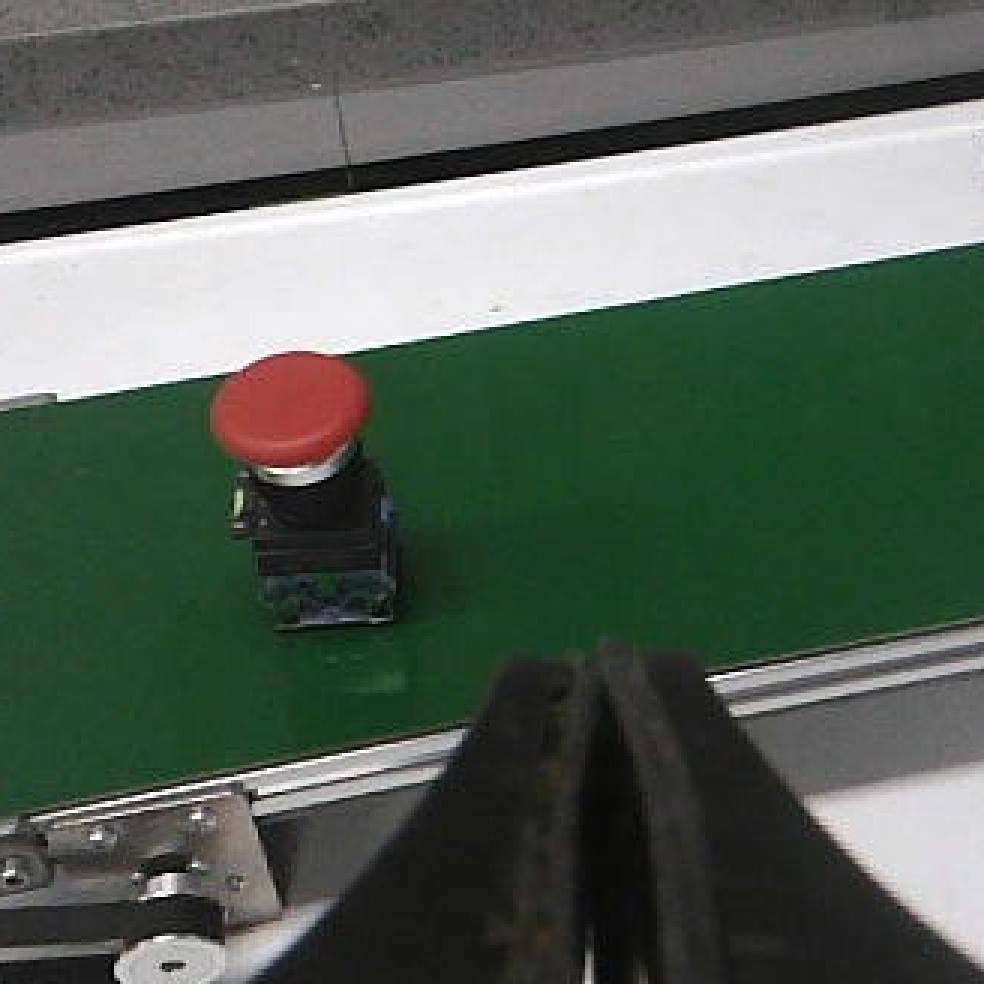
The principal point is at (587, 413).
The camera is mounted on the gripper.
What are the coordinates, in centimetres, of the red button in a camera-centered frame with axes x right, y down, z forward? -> (-7.1, -0.2, 35.7)
